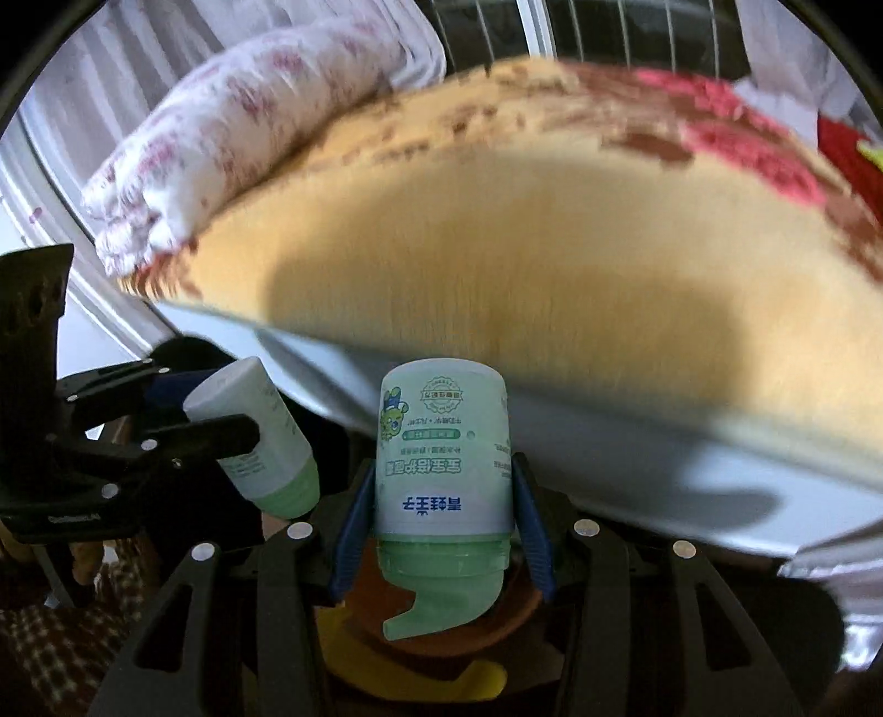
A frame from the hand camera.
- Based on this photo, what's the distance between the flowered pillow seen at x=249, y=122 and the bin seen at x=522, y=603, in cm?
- 68 centimetres
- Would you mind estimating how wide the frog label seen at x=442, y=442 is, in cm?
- 4 centimetres
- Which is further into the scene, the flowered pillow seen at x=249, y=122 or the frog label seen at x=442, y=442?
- The flowered pillow
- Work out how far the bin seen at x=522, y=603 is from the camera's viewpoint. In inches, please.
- 11 inches
